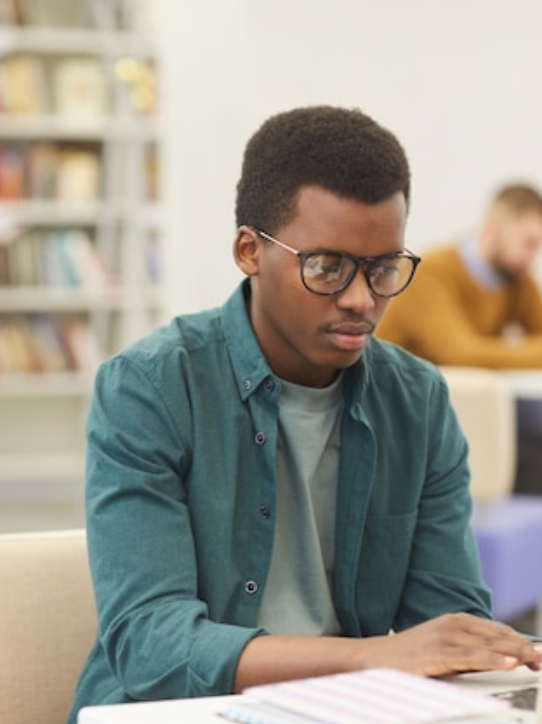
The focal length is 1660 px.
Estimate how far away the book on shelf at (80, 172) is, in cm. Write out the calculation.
Opposite edges: (77, 150), (77, 201)
Actual size ~ 23.0 cm
Apparent size = 201 - 150 = 51 px
Distance from the camera = focal length * actual size / apparent size = 1660 * 23.0 / 51 = 748.6 cm
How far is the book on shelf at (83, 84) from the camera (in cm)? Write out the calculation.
Opposite edges: (80, 58), (80, 117)
Actual size ~ 26.3 cm
Apparent size = 117 - 58 = 59 px
Distance from the camera = focal length * actual size / apparent size = 1660 * 26.3 / 59 = 740.0 cm
